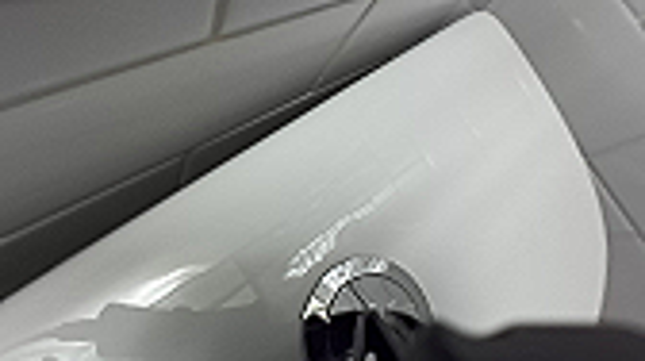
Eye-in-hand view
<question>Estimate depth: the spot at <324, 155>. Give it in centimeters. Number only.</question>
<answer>16.2</answer>
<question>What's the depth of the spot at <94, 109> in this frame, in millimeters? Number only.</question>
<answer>98</answer>
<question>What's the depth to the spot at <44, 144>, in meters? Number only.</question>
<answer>0.098</answer>
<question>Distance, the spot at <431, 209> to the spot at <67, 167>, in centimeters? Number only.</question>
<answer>15.4</answer>
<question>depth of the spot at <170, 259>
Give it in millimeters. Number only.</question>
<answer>124</answer>
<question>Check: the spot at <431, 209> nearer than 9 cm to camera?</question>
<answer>no</answer>
